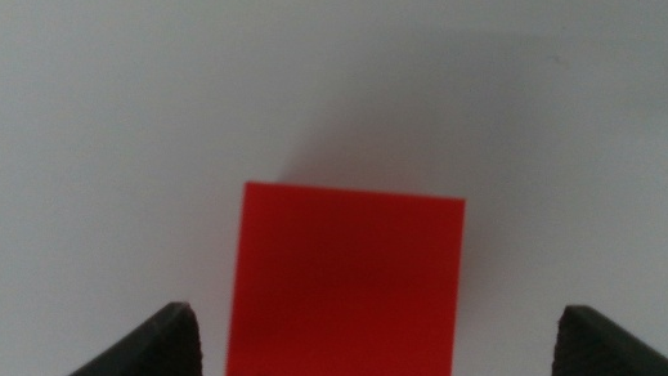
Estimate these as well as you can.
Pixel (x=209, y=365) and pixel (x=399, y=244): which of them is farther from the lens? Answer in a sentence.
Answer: That would be pixel (x=209, y=365).
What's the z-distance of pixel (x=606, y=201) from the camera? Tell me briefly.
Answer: Close to 0.174 m.
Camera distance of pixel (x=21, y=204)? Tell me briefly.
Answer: About 0.173 m from the camera.
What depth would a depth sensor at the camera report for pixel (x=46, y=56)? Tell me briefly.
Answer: Depth: 0.175 m.
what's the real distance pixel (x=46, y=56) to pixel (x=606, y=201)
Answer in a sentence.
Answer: They're about 0.173 m apart.
